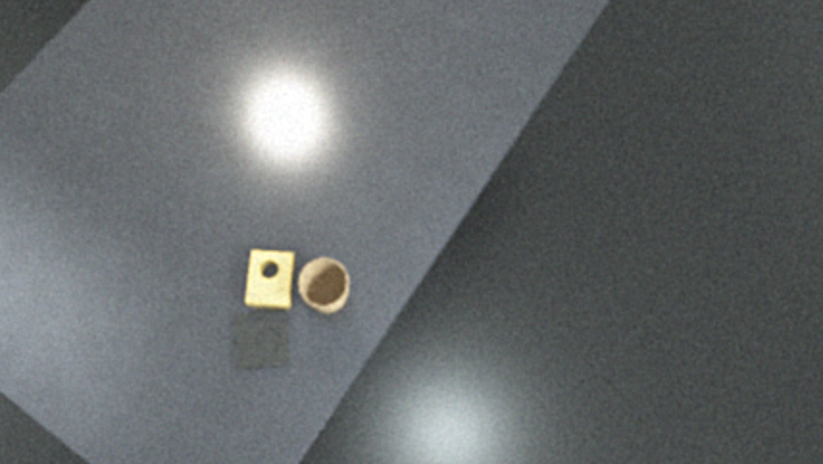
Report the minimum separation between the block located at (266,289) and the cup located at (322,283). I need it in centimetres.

2.3 centimeters

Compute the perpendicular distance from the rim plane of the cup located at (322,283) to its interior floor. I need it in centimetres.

7.0 centimeters

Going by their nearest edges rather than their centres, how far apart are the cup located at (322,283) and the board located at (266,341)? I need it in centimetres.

3.8 centimeters

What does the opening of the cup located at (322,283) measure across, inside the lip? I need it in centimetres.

7.5 centimeters

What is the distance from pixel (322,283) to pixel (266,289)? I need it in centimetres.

9.6 centimeters

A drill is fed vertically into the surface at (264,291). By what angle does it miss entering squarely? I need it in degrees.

2°

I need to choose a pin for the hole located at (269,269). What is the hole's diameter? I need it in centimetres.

3.5 centimeters

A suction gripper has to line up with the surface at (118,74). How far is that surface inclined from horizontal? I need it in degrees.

0°

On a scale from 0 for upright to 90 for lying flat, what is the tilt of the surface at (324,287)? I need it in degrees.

89°

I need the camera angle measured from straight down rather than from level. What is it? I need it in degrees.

17°

